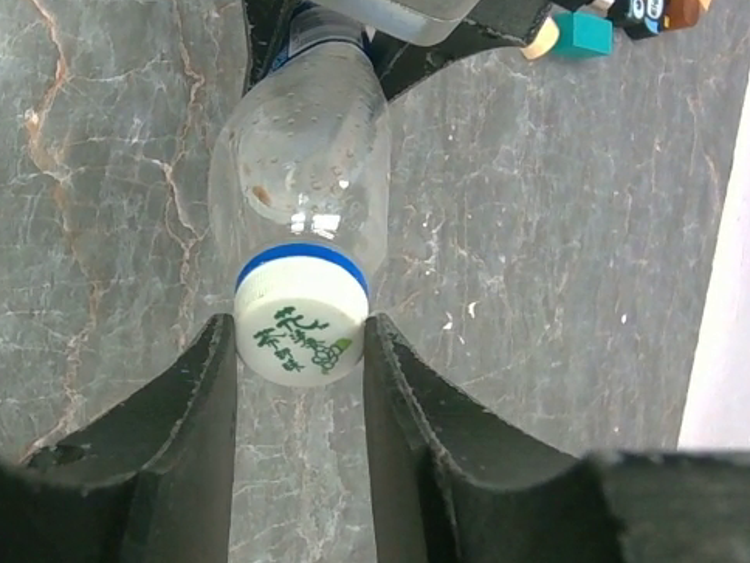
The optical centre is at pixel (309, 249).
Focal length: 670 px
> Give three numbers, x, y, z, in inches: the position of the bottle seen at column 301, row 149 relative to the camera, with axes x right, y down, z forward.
(-0.1, -1.0, 6.5)
